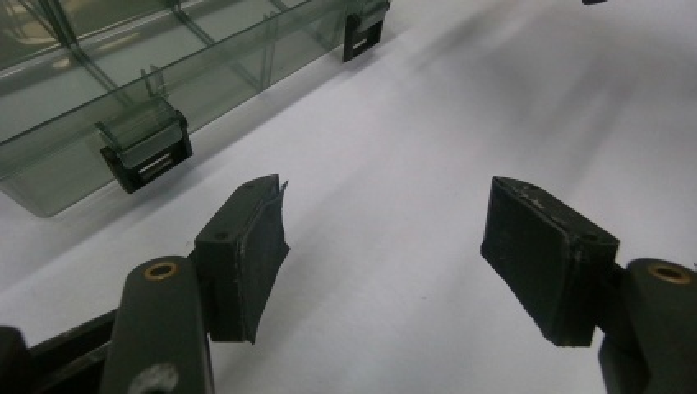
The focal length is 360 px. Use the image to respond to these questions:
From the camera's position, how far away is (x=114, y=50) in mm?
153

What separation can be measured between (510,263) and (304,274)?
0.255ft

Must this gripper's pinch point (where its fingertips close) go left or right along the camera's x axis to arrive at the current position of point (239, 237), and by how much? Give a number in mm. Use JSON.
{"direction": "left", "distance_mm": 33}

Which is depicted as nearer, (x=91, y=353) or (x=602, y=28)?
(x=91, y=353)

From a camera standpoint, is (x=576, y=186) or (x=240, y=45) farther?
(x=576, y=186)

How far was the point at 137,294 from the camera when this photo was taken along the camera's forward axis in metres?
0.064

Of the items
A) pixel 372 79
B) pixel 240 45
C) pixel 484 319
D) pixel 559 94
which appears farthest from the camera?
pixel 559 94

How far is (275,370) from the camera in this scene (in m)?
0.119

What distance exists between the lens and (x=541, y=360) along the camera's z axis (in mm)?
146

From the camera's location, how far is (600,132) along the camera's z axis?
224mm

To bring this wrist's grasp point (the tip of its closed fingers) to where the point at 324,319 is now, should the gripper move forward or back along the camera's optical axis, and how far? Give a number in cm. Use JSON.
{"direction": "forward", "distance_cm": 1.8}

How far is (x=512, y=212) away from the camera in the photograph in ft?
0.250

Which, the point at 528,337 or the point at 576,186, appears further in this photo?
the point at 576,186

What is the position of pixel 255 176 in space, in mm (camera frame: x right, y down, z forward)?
(-38, -9, 147)

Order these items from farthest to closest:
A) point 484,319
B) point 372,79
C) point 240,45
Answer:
point 372,79
point 484,319
point 240,45

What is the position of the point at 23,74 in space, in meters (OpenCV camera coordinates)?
(-0.125, -0.047, 0.137)

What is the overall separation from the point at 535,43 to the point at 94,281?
0.286 metres

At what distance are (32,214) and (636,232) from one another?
10.84 inches

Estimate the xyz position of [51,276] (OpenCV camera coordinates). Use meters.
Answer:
(-0.094, 0.025, 0.112)

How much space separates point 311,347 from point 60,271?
8.5 cm

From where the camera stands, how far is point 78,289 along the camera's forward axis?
113mm

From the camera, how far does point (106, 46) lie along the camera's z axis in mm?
152

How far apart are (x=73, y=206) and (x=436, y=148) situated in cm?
15.4

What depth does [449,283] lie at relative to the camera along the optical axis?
150mm

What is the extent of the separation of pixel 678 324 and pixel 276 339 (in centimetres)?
10.7

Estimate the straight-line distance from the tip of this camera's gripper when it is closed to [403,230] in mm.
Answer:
47

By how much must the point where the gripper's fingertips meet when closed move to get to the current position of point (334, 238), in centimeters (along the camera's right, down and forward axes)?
(-1.6, 1.5, 3.3)
